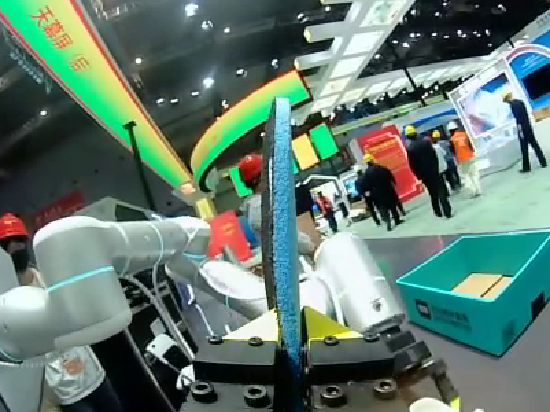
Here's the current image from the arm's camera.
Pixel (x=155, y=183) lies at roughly 7653 mm from the camera.
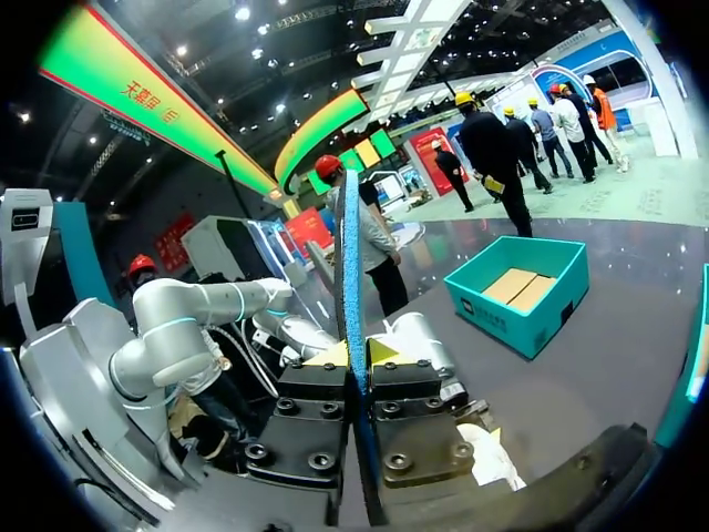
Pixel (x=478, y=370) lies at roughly 476 mm from the camera.
